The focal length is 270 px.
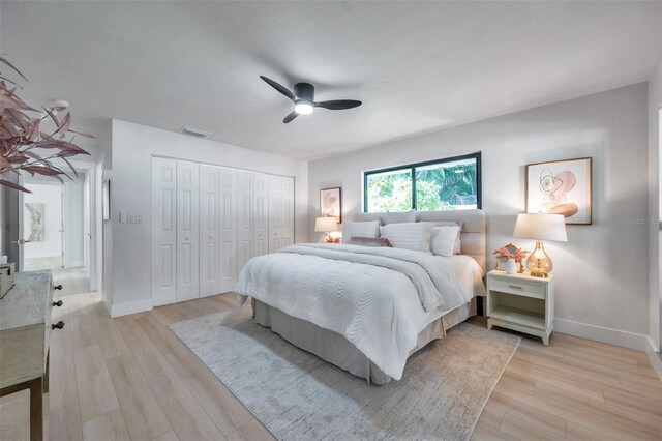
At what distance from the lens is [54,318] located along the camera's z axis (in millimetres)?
3172

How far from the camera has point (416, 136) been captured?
3.94 meters

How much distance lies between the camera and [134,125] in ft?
11.2

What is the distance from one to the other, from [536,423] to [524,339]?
1.29 m

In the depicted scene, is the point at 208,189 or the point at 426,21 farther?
the point at 208,189

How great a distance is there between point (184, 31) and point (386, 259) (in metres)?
2.26

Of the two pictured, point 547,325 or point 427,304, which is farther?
point 547,325

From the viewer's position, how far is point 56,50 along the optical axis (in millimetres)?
1948

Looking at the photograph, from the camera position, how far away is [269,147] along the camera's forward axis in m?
4.51

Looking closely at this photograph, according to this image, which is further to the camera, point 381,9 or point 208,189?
point 208,189

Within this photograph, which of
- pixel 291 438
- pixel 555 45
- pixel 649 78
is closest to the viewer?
pixel 291 438

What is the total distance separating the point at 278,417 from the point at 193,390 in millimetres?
693

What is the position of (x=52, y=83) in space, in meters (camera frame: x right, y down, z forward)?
(-2.52, -1.24, 2.40)

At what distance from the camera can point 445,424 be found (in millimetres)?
1551

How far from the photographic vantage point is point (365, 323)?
178cm

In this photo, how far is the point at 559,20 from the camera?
168 centimetres

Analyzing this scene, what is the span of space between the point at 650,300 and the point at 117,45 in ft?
15.7

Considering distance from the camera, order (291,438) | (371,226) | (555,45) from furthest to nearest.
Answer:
(371,226), (555,45), (291,438)

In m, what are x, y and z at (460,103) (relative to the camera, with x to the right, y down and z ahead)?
(1.39, -1.25, 2.84)

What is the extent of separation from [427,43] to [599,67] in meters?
1.56

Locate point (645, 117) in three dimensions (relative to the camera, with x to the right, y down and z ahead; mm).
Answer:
(2827, -924, 2385)

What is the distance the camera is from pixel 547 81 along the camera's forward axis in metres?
2.40

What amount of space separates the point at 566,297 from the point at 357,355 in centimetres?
238
